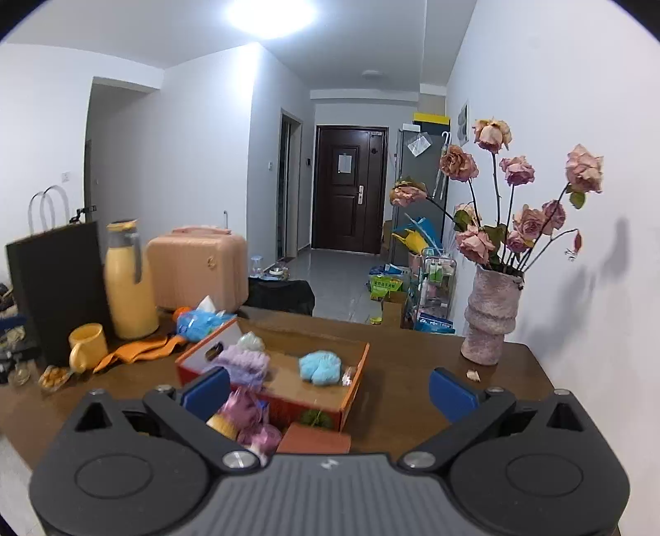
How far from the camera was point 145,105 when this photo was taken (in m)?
2.756

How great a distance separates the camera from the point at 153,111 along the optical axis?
9.066 ft

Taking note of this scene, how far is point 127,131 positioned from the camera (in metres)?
2.910

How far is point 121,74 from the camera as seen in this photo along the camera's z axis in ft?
6.744

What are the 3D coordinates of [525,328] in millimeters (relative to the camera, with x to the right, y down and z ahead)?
(634, 99, 854)

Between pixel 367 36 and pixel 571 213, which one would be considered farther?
pixel 367 36

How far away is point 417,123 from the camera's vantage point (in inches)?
111.73

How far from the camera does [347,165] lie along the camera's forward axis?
4678 millimetres

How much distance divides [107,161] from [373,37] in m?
3.714

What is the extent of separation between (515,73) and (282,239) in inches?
143.97

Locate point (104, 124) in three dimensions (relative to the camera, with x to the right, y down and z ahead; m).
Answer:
(-3.228, -2.473, 2.923)

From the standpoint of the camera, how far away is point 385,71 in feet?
10.145

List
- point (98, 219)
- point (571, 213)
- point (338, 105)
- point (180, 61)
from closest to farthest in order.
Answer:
point (571, 213)
point (180, 61)
point (98, 219)
point (338, 105)

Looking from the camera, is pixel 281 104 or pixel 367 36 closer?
pixel 367 36

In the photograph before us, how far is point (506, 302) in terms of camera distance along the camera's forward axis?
62.3 cm

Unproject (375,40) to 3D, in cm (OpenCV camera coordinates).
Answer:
(45.0, -261.6, 226.5)

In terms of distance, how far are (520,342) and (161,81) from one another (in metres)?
4.292

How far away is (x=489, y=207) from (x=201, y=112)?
299.9cm

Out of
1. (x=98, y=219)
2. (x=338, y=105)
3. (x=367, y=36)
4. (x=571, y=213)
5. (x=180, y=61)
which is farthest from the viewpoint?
(x=338, y=105)

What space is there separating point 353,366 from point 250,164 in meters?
2.796

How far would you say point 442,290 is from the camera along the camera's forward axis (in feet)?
7.404

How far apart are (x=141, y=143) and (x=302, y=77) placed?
7.769ft
